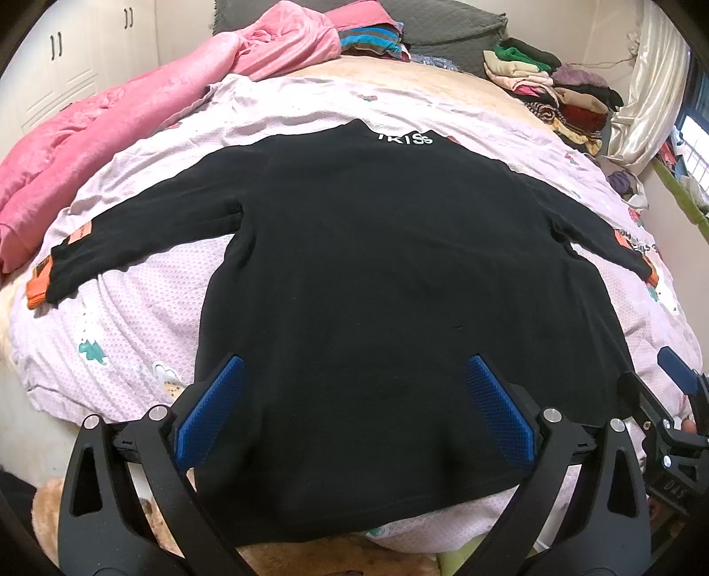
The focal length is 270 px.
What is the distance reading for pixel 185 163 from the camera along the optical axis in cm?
30.8

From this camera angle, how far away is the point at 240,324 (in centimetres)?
16.7

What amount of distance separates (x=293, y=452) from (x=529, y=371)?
0.18 meters

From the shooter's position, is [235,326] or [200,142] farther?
[200,142]

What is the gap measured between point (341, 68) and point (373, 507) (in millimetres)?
1283

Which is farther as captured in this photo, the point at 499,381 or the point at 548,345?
the point at 548,345

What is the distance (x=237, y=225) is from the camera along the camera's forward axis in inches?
9.41

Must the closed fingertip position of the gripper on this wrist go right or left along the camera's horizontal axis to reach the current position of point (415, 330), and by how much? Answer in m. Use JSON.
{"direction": "right", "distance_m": 0.044}

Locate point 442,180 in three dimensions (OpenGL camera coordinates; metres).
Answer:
(0.110, 0.127, -0.311)

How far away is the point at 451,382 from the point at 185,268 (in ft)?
0.74

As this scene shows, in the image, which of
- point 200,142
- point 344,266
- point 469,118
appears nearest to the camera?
point 344,266

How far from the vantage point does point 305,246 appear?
21.9 centimetres

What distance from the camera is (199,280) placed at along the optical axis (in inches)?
7.65

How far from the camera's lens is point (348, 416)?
15.0 centimetres

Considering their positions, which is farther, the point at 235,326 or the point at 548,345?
the point at 548,345

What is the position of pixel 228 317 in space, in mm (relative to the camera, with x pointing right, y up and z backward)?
(-83, -23, -166)

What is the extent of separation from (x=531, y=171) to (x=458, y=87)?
31.73 inches

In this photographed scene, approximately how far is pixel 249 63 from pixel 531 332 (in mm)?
1012

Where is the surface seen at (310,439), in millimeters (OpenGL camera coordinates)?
(-25, -91, -138)

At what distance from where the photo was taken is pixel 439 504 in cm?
11.9

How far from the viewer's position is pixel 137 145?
0.33 m

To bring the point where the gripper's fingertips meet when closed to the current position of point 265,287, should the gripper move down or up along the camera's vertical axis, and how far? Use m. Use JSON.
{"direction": "up", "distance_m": 0.031}

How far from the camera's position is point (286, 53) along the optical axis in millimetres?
729

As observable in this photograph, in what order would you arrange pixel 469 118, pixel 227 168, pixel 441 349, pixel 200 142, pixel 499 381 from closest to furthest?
pixel 499 381, pixel 441 349, pixel 227 168, pixel 200 142, pixel 469 118

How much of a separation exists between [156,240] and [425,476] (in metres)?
0.30

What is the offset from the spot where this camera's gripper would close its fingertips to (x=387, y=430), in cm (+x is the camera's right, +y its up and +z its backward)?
(2.0, -5.4, -1.7)

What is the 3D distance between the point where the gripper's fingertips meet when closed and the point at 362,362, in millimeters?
43
